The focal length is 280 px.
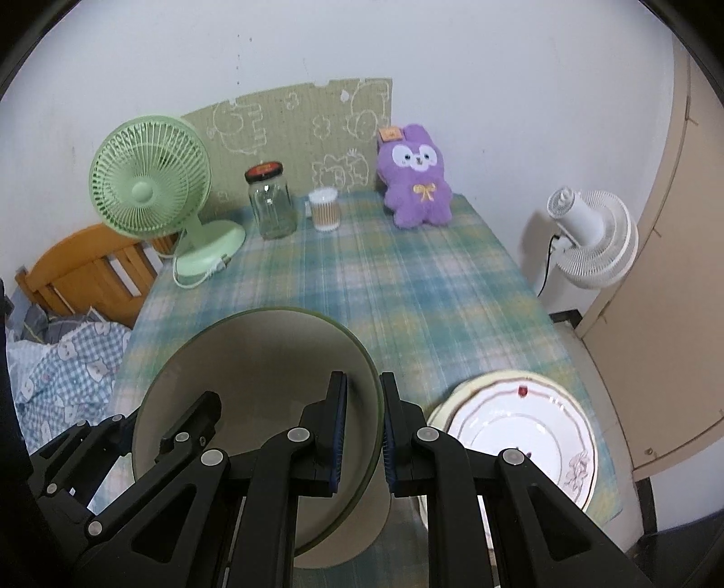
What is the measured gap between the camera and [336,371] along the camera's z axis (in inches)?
5.09

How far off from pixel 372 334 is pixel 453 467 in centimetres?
30.6

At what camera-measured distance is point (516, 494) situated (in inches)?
1.99

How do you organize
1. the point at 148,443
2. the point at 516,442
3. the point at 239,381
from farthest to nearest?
the point at 516,442, the point at 239,381, the point at 148,443

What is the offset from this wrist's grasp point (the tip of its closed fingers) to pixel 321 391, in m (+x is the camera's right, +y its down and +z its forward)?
(-0.021, 0.006, 0.014)

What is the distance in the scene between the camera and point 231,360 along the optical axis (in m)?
0.148

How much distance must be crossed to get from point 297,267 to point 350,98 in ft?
1.195

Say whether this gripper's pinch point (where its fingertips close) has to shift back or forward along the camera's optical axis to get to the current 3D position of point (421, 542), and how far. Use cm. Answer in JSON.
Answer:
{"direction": "forward", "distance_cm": 7.0}

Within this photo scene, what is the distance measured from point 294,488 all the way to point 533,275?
43.08 inches

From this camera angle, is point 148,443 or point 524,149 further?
point 524,149

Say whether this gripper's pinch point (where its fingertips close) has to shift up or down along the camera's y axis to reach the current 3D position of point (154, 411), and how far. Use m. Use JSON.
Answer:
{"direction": "down", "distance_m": 0.018}

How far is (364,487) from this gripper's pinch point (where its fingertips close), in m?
0.052

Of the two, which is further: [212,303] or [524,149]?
[524,149]

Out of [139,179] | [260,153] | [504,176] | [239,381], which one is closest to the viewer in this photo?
[239,381]

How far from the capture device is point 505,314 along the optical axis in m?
0.376

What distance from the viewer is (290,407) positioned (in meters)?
0.152

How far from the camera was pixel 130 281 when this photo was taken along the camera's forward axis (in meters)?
0.666

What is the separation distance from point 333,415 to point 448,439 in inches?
1.51

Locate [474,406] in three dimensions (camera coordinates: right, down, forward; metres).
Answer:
(0.111, 0.093, 0.243)

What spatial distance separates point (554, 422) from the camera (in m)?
0.230

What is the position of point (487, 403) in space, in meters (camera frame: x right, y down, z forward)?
(0.126, 0.092, 0.247)

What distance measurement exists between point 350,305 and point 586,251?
63.3cm

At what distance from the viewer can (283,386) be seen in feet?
0.501

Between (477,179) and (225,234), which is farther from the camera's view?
(477,179)

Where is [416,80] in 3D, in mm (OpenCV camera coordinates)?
(116, -470, 417)

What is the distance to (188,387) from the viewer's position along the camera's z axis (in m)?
0.133

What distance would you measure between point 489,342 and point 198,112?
26.99 inches
